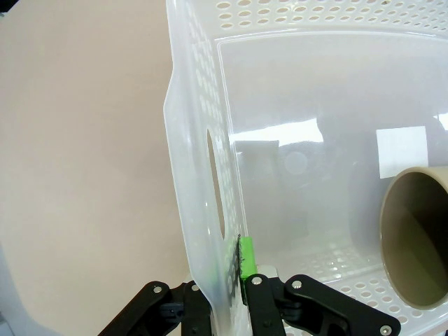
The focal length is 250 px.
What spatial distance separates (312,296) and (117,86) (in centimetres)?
23.7

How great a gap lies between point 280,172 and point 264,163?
0.045 feet

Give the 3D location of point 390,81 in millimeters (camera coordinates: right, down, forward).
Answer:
(137, -73, 166)

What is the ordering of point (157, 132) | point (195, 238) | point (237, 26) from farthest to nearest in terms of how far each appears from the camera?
point (157, 132), point (237, 26), point (195, 238)

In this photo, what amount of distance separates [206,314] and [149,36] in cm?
23.3

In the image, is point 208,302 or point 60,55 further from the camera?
point 60,55

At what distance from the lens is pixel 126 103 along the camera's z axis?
0.736 feet

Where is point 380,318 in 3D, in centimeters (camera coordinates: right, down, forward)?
(5.4, 5.1, 6.5)

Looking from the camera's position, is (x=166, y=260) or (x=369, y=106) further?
(x=166, y=260)

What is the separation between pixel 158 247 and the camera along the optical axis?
0.23 metres

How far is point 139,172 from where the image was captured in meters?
0.23

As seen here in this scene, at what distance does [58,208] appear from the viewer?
0.847ft

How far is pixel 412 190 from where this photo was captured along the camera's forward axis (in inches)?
6.78

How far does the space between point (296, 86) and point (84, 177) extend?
22.4cm

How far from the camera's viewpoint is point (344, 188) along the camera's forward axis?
18.1 cm

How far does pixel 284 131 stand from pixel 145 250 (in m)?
0.17

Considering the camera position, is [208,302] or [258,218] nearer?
[208,302]

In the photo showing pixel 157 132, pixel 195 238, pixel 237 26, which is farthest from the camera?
pixel 157 132

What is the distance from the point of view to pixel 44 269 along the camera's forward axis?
0.922 ft

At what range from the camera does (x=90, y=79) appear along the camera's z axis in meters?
0.23

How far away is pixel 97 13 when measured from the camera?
222 millimetres

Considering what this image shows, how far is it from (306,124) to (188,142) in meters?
0.12

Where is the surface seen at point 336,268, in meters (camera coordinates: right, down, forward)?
(0.095, 0.081, 0.188)
